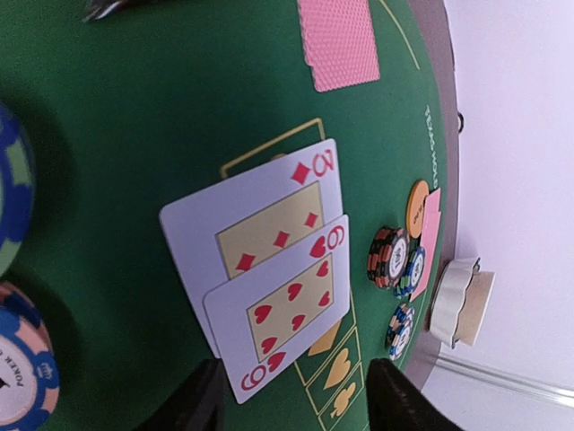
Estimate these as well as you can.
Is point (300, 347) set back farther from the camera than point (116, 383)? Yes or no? yes
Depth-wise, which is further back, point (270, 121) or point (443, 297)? Farther: point (443, 297)
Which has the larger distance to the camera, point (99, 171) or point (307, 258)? Point (307, 258).
